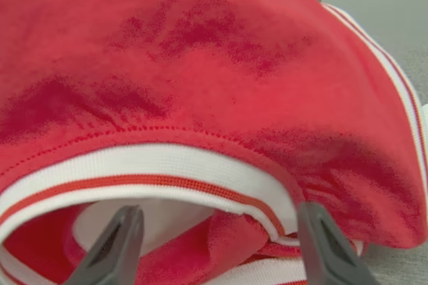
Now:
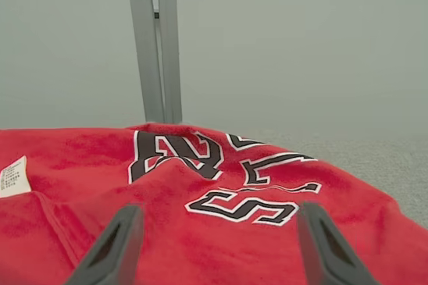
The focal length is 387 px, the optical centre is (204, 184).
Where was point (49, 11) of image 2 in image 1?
out of view
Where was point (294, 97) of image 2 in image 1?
out of view
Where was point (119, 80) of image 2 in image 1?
out of view
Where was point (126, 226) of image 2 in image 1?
on the gripper
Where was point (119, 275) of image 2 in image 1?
on the gripper
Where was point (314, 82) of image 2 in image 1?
out of view
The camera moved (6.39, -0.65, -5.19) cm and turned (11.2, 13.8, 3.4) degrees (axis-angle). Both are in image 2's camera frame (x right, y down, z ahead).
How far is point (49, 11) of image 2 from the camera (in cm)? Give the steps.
Match in image 1: out of view, so can't triangulate
Estimated depth ≈ 66.9 cm
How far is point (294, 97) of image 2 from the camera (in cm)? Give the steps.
Match in image 1: out of view, so can't triangulate
Estimated depth ≈ 71.9 cm
